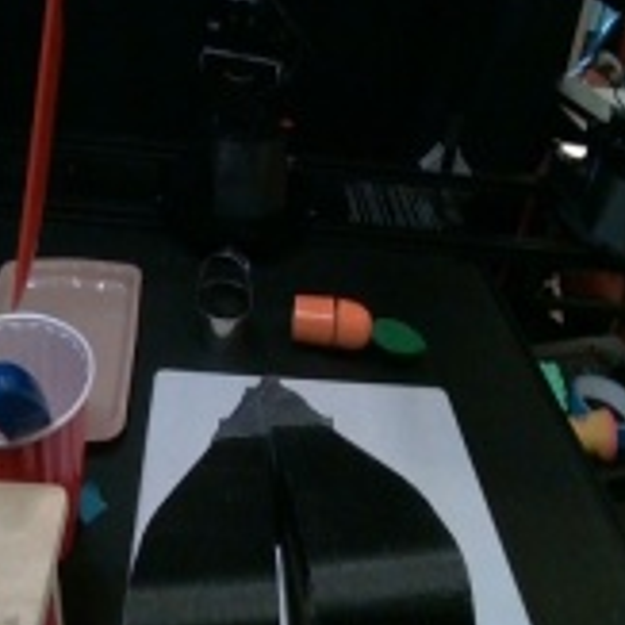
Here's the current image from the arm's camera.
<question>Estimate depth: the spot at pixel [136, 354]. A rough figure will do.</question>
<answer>Roughly 54 cm.</answer>
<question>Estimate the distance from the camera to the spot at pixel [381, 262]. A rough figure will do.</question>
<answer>Roughly 72 cm.</answer>
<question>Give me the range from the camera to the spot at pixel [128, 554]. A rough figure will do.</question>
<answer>Roughly 39 cm.</answer>
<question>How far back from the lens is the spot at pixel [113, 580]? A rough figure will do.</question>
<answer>Roughly 38 cm.</answer>
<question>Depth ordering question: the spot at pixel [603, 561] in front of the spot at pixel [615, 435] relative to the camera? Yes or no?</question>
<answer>Yes.</answer>
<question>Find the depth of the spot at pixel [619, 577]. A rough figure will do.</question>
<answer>Roughly 46 cm.</answer>
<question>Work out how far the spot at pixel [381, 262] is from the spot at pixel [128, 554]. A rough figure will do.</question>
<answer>Roughly 42 cm.</answer>
